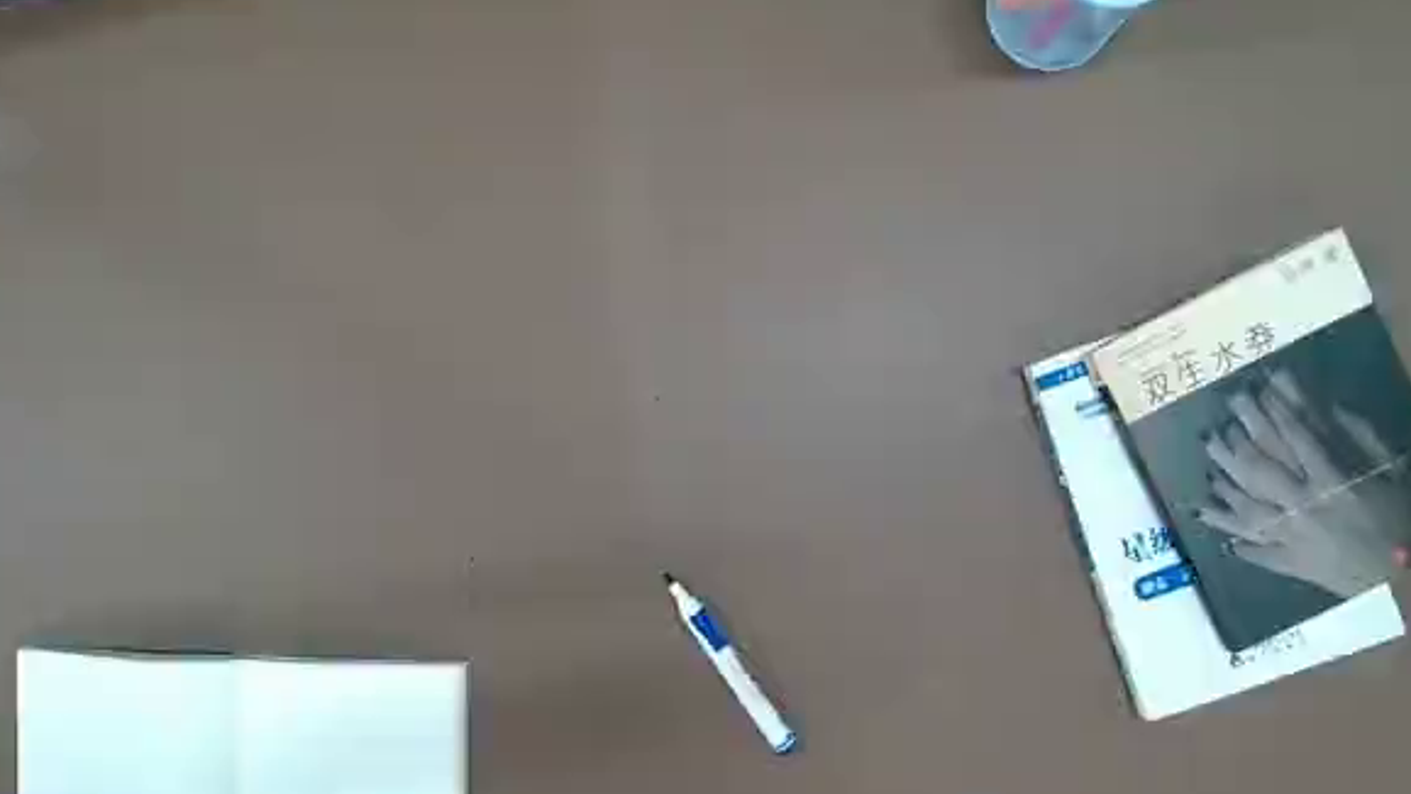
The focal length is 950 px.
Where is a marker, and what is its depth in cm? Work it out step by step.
Position in the image: (709, 636)
Opposite edges: (666, 572), (789, 751)
Span in pixels = √((789 - 666)² + (751 - 572)²) = 217 px
Physical span ≈ 13.8 cm
Distance from the camera = focal length · physical span / span in pixels = 950 · 13.8 / 217 = 60.4 cm
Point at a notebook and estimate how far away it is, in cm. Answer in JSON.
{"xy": [181, 778], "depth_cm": 59.9}
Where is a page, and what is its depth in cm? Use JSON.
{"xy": [123, 736], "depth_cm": 59.9}
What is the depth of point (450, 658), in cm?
60.7
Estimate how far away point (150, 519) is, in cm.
60.5
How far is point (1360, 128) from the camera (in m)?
0.59
